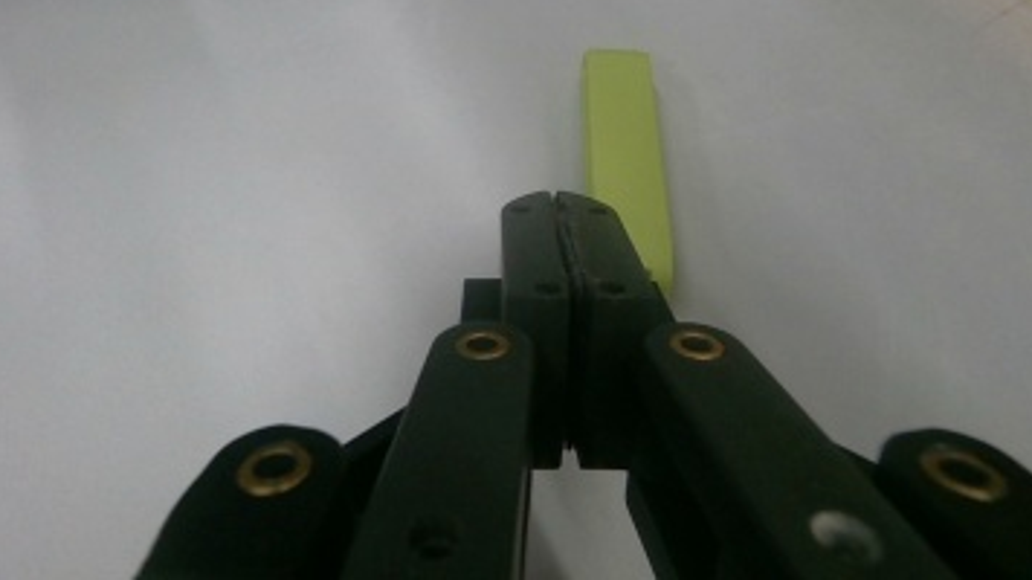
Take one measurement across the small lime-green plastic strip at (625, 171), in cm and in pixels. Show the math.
Physical span ≈ 1.4 cm
Endpoints: (590, 175), (662, 167)
Span in pixels = √((662 − 590)² + (175 − 167)²) = 72 px
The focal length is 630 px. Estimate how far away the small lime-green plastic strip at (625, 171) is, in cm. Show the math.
Depth = focal length × physical span ÷ span in pixels = 630 × 1.4 ÷ 72 = 12.2 cm
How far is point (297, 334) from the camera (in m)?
0.11
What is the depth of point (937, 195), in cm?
12.7
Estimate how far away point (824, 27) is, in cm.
15.0
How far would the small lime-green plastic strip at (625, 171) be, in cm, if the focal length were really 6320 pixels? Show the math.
Depth = focal length × physical span ÷ span in pixels = 6320 × 1.4 ÷ 72 = 122.9 cm
